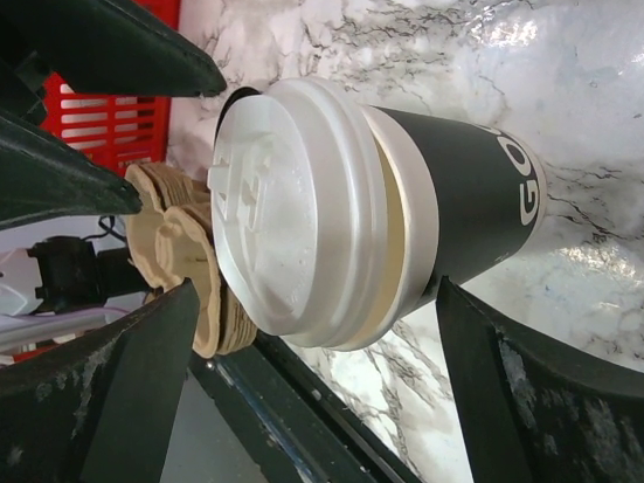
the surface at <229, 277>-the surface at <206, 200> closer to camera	The surface at <229, 277>.
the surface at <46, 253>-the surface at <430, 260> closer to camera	The surface at <430, 260>.
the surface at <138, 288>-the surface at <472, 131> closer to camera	The surface at <472, 131>.
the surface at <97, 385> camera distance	8.9 centimetres.
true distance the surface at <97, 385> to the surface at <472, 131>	15.4 centimetres.
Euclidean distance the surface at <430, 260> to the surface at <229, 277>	7.7 centimetres.
